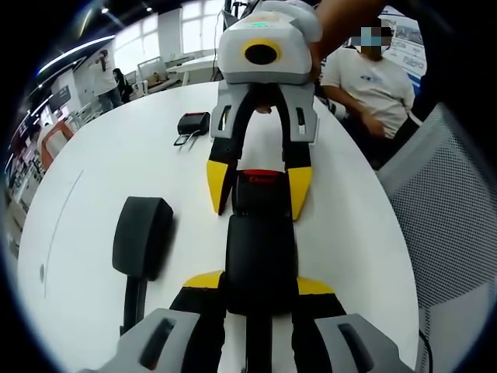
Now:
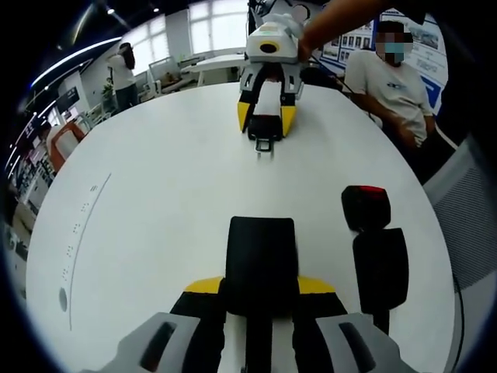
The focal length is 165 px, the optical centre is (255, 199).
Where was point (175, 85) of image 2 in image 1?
[162, 85]
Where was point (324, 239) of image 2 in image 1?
[202, 217]
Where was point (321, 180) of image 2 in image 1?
hidden
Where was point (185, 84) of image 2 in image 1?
[172, 84]
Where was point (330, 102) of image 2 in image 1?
hidden
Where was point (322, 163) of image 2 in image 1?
hidden
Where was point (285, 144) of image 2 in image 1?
[207, 135]
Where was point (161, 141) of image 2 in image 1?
[120, 141]
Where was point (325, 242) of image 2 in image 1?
[203, 220]
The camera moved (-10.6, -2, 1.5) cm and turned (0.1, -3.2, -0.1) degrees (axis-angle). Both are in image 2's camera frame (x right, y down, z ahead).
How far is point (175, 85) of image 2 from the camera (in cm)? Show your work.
In image 1: (162, 85)
Lens distortion: too large to triangulate
Estimated depth ≈ 161.6 cm
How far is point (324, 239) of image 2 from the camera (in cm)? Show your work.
In image 1: (202, 217)
Lens distortion: too large to triangulate
Estimated depth ≈ 14.2 cm
